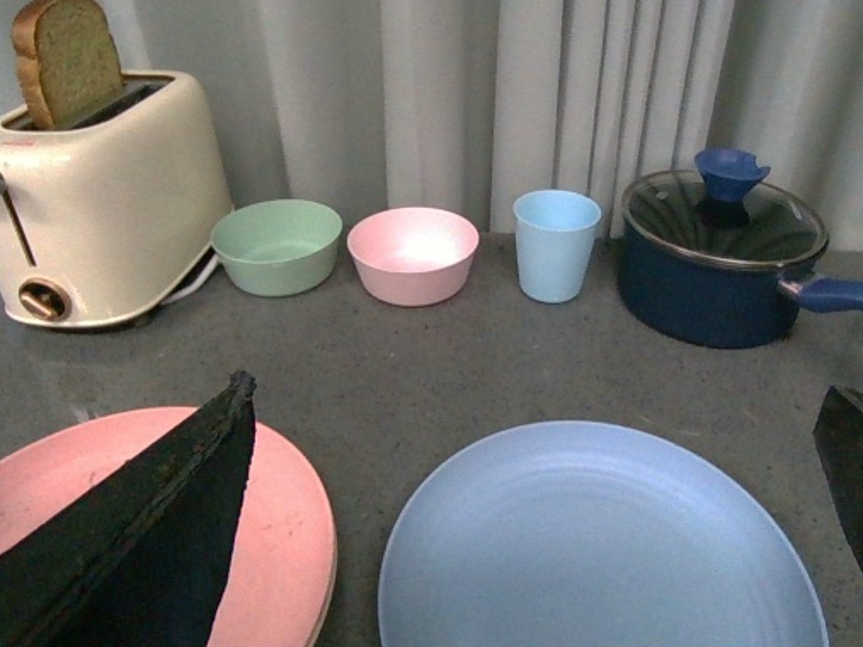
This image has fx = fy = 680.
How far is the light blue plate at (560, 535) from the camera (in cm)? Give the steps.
Physical size ~ 21.5 cm
Edges: (390, 538), (785, 538)
Size in pixels = 785 - 390 = 395 px
Distance from the camera = focal length * physical size / size in pixels = 680 * 21.5 / 395 = 37.0 cm
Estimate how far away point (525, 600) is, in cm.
35.8
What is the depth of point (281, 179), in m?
0.734
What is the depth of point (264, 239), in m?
0.660
